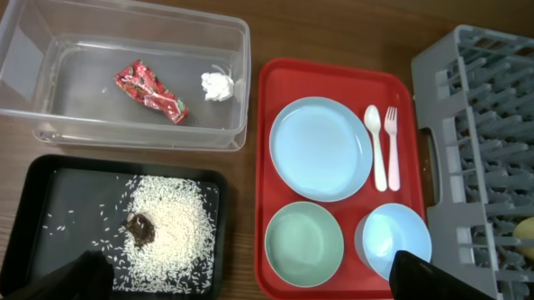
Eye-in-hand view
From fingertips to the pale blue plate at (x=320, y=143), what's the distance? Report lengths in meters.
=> 0.439 meters
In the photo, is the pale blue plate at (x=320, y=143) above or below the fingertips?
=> Above
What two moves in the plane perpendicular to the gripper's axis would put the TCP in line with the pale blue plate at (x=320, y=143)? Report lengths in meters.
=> Right: 0.119 meters / down: 0.123 meters
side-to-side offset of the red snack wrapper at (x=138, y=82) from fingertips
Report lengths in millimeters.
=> Left: 185 millimeters
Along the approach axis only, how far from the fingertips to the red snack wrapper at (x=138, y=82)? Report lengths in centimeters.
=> 41.0 centimeters
